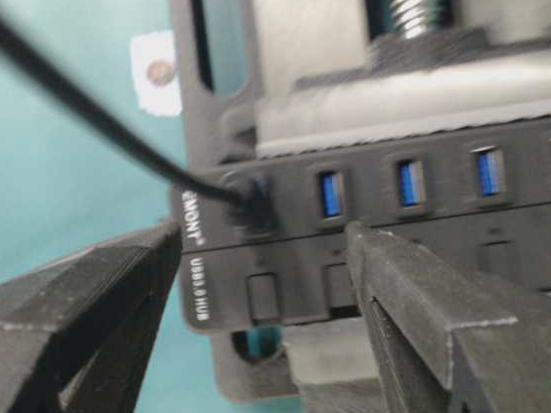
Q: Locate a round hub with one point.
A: I can't spot any round hub.
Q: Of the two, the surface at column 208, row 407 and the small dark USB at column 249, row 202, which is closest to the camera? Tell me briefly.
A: The small dark USB at column 249, row 202, it seems.
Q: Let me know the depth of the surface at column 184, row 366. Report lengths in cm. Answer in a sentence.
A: Its depth is about 23.2 centimetres.
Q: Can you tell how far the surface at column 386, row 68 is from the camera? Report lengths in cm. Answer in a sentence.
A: It's about 18.0 centimetres away.
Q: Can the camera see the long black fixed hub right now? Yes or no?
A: yes
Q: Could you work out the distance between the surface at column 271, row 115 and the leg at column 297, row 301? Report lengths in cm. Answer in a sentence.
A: I don't see the leg anywhere in the frame.
